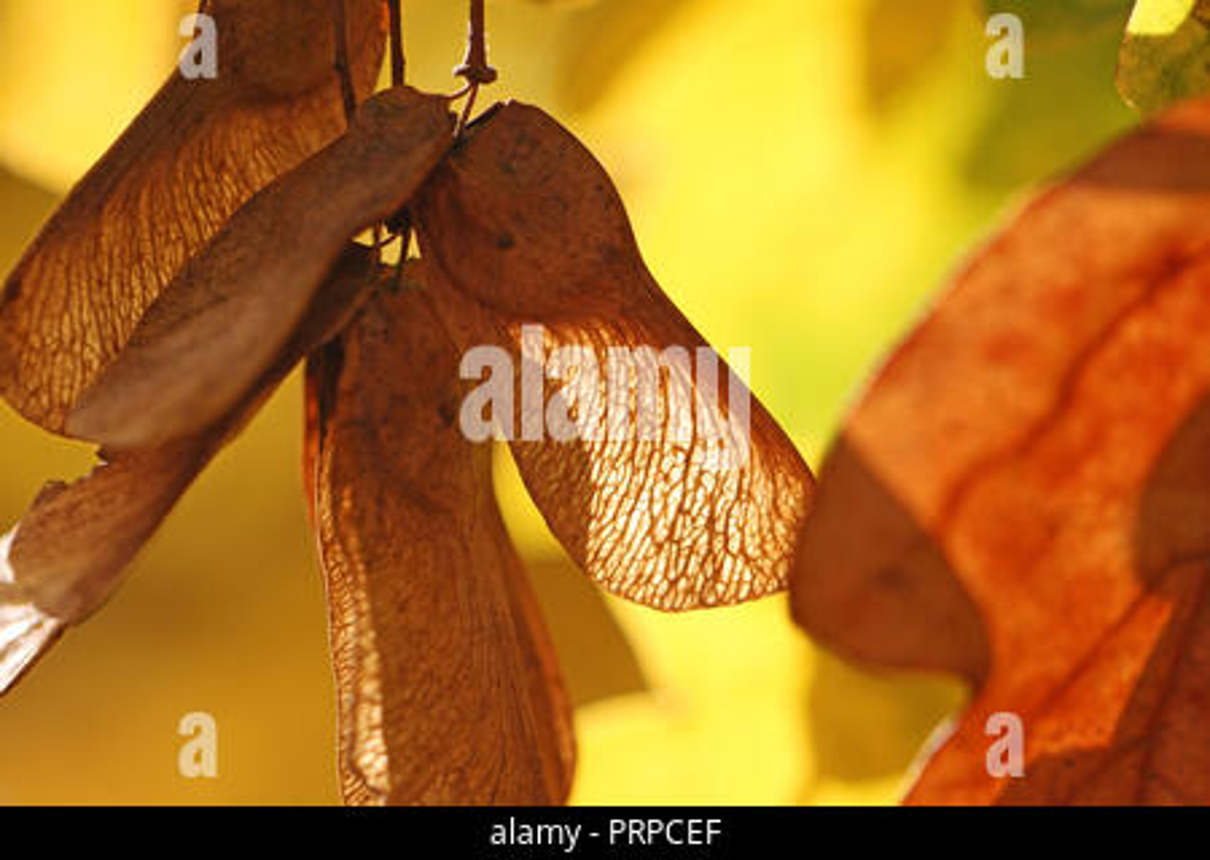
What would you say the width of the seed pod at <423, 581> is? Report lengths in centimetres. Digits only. 1.3
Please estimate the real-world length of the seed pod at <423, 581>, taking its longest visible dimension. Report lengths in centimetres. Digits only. 3.6
